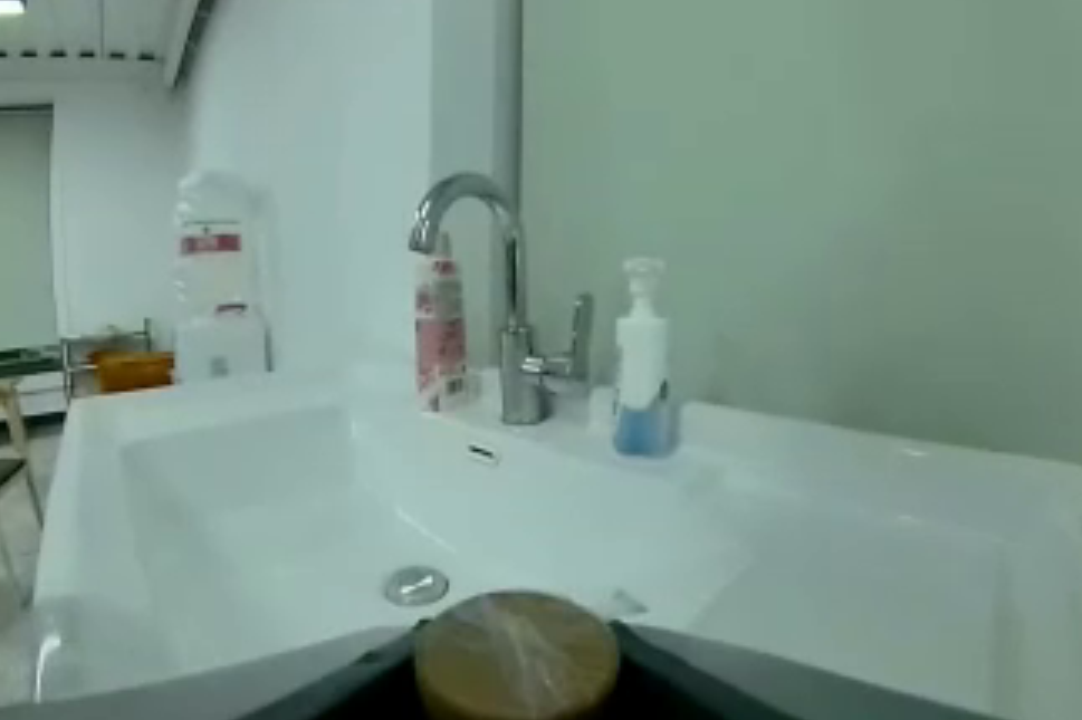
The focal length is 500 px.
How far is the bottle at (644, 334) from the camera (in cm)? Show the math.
Physical size: about 16.1 cm
Edge pixels: (644, 259), (644, 453)
Size in pixels = 453 - 259 = 194 px
Distance from the camera = focal length * physical size / size in pixels = 500 * 16.1 / 194 = 41.5 cm
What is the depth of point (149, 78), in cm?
329.2
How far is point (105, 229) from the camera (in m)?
3.330
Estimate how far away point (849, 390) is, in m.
0.470
